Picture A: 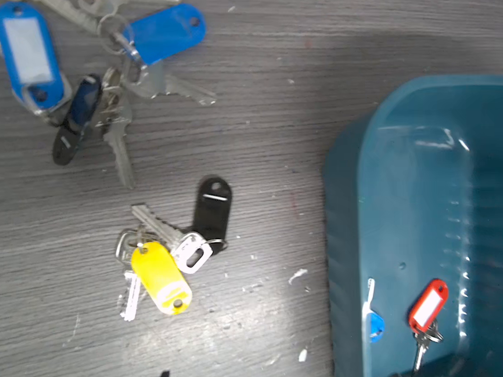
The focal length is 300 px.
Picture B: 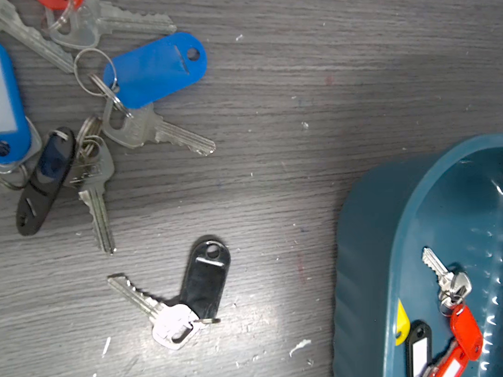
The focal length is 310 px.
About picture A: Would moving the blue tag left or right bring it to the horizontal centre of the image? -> Right.
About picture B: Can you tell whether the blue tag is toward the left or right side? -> Left.
